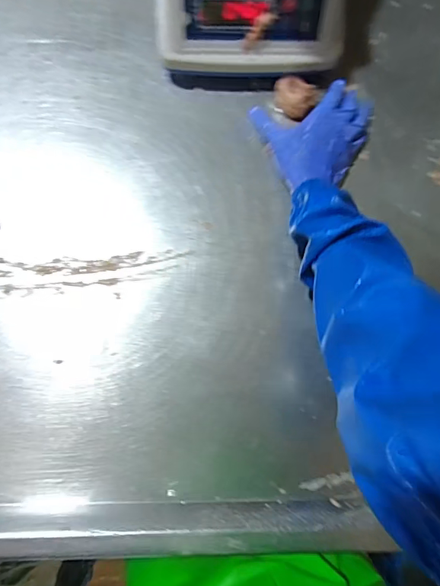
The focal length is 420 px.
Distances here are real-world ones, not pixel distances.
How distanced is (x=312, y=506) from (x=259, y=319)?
0.721ft

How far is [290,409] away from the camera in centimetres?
51.1

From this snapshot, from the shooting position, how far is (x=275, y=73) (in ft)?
1.79

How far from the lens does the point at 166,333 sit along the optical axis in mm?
509

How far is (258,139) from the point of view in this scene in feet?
1.80

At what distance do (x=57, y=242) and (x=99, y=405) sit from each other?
20.7 centimetres

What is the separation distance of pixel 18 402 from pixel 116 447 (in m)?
0.13

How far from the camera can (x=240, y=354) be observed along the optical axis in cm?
51.4

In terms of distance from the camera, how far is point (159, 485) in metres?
0.48

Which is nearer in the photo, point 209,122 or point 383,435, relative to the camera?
point 383,435

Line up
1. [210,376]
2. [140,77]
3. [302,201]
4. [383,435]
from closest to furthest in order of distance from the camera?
[383,435] → [302,201] → [210,376] → [140,77]

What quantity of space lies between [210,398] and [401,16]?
1.931 ft

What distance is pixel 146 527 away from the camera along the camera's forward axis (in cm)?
46.4

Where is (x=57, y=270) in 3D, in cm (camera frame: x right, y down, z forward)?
(-20.0, -2.8, 51.7)

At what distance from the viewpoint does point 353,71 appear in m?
0.57

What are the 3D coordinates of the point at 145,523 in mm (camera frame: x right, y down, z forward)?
(-82, 255, 465)

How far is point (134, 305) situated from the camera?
51.0 centimetres

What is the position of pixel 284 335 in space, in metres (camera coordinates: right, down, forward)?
(0.080, 0.053, 0.519)

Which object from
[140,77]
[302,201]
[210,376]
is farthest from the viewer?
[140,77]

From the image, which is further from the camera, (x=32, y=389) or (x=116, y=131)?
(x=116, y=131)

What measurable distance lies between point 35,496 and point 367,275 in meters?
0.43

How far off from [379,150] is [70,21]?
1.492 feet

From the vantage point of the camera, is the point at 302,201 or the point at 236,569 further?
the point at 236,569
